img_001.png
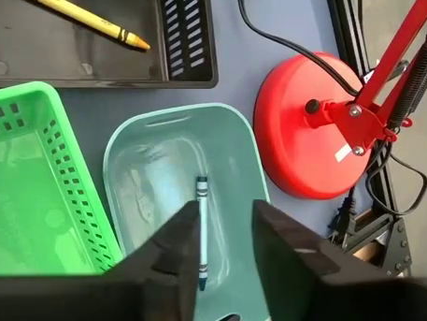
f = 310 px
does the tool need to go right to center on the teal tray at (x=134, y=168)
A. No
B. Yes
A
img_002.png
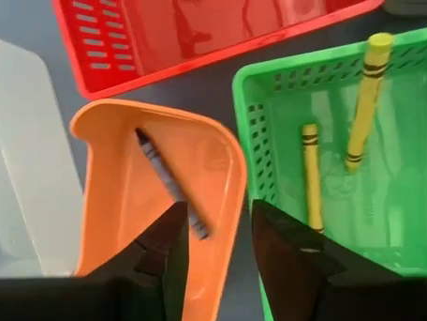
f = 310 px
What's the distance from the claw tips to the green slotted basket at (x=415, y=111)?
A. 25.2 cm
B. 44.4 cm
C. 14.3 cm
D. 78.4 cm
C
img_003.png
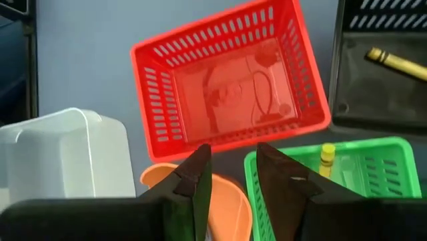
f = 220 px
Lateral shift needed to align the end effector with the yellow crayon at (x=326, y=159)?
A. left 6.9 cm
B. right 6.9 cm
B
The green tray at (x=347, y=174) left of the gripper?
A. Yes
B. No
B
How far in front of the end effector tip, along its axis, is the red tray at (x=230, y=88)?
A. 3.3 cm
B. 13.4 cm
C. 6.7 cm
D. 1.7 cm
B
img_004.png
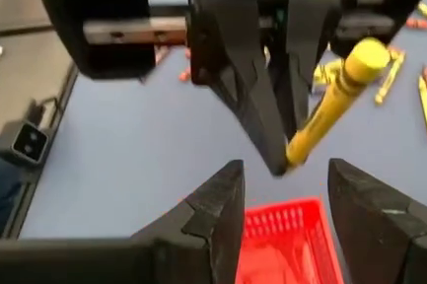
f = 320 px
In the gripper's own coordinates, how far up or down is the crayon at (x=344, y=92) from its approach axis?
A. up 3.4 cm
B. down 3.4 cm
A
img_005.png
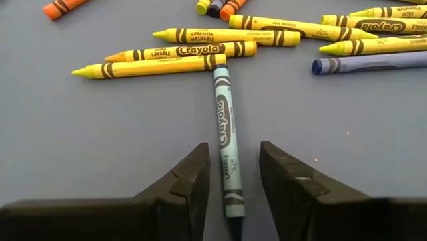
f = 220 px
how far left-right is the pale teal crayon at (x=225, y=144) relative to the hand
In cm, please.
left 0.4 cm
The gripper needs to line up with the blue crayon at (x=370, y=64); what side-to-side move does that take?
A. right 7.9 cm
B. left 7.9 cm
A
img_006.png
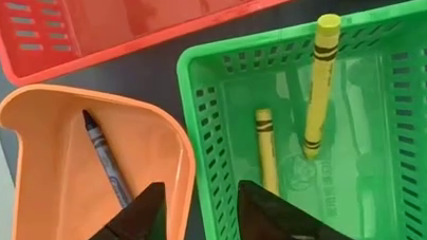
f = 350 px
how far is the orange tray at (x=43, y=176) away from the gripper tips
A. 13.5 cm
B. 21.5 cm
A
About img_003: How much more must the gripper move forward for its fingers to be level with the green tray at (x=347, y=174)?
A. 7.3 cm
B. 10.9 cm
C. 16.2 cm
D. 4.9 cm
A
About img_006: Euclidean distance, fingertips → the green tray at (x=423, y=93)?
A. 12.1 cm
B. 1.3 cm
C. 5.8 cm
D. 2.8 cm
A
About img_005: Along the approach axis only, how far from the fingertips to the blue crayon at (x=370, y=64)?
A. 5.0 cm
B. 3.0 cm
B
